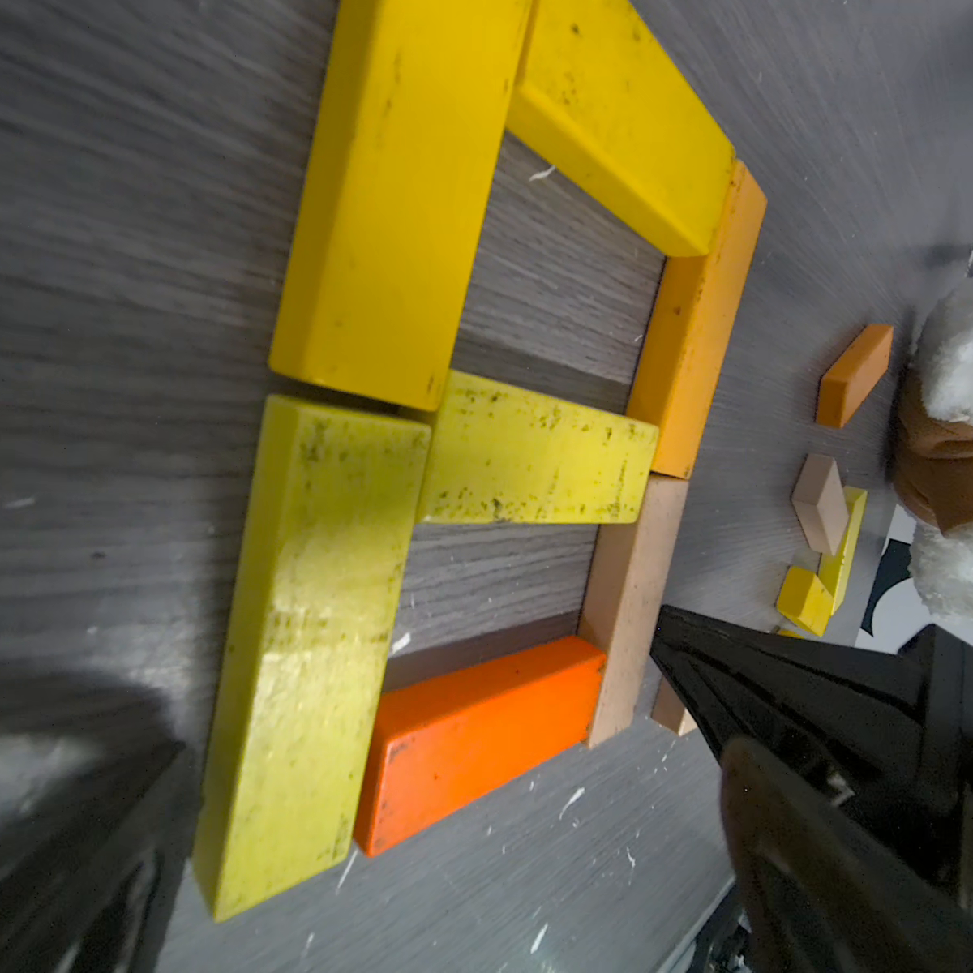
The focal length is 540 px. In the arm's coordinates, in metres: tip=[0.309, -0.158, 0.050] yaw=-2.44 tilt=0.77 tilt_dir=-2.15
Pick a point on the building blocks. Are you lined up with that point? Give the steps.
Building blocks: pixel (318, 606)
Going straight down, the gripper lands at: (370, 710)
Gap right in the image ≈ -0.010 m
Gap up in the image ≈ 0.027 m
Image right, in the arm's axes = (cos(yaw), sin(yaw)) = (cos(-2.44), sin(-2.44)) = (-0.764, -0.645)
Image up, in the arm's axes = (-sin(yaw), cos(yaw)) = (0.645, -0.764)
Move = gap right × image right + gap up × image up = -0.010 × (-0.764, -0.645) + 0.027 × (0.645, -0.764) = (0.025, -0.014) m
Target = tip + move = (0.309, -0.158) + (0.025, -0.014) = (0.334, -0.172) m
Length of the move = √(0.025² + (-0.014)²) = 0.029 m
Lined up (within 0.02 m)? 0.029 ≥ 0.02, so no
